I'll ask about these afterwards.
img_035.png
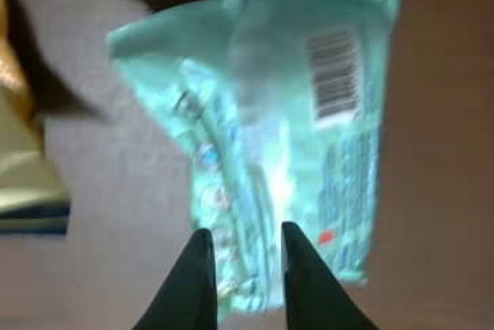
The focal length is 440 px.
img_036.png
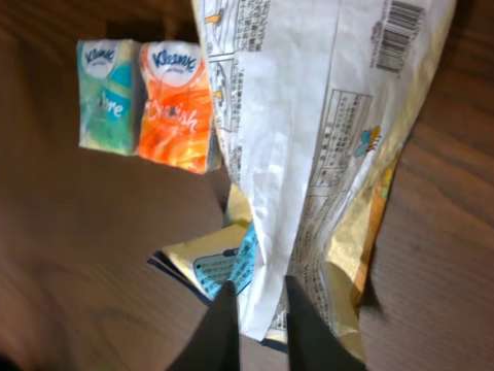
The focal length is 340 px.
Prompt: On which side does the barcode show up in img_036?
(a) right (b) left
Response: a

